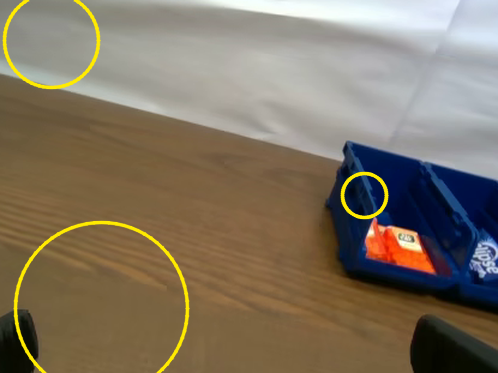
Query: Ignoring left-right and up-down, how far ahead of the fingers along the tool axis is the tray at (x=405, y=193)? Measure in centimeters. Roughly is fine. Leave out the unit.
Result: 36
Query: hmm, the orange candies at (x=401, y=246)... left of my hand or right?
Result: right
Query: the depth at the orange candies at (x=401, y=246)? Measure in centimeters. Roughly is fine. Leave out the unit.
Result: 39
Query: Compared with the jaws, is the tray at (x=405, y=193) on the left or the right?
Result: right
